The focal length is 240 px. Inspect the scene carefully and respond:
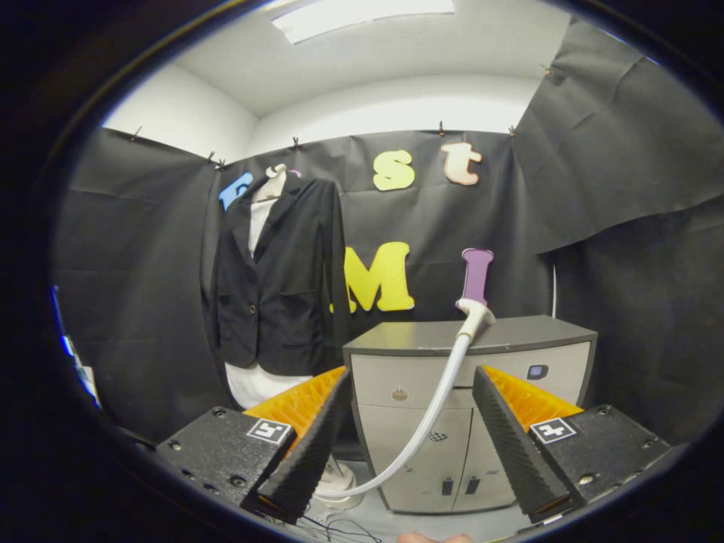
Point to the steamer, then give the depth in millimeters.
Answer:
(474, 320), 457 millimeters

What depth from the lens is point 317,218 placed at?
2.103ft

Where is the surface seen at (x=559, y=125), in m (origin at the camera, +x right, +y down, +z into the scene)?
(0.608, -0.584, 0.446)

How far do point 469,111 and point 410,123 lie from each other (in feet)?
1.154

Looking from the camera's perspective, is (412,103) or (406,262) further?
(412,103)

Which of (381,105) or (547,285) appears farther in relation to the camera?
(381,105)

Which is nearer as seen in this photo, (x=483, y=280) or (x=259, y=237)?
(x=259, y=237)

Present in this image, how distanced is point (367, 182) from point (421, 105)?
733mm

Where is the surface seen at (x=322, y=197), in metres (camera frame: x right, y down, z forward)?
(-0.121, -0.237, 0.660)

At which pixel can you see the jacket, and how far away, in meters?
(277, 283), 0.611 meters

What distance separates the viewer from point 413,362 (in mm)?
439

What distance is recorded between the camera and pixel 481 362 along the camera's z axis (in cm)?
38.5

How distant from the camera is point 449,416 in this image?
0.398 meters

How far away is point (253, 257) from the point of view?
64.5 centimetres

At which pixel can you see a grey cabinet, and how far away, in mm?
(463, 392), 391 mm

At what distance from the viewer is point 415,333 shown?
581 millimetres

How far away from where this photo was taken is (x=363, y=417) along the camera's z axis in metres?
0.472

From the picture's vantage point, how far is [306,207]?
2.132ft

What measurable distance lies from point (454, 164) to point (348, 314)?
87.4 centimetres

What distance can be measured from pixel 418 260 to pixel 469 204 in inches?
14.03
